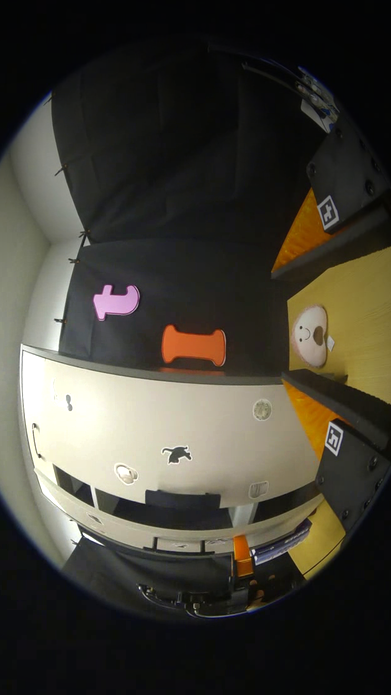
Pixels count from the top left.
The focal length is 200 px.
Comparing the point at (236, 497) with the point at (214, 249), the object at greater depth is the point at (214, 249).
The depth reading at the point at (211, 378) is 15.8 inches.
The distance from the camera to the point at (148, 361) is 35.6 inches.
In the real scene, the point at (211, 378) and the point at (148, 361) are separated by 22.8 inches, point to point.
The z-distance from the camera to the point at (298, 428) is 15.0 inches.
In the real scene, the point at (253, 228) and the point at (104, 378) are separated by 39.0 inches, point to point.
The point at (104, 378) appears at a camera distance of 15.2 inches.
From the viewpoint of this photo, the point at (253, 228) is 33.2 inches away.
